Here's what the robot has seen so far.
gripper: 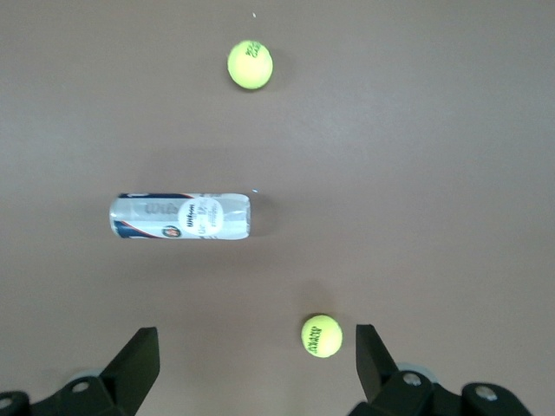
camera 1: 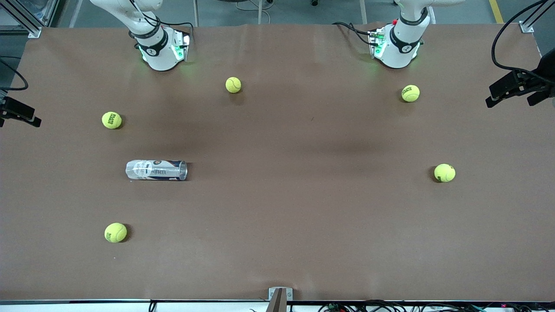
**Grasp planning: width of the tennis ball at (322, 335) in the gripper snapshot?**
2.7 inches

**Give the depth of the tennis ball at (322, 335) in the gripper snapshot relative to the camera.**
21.8 inches

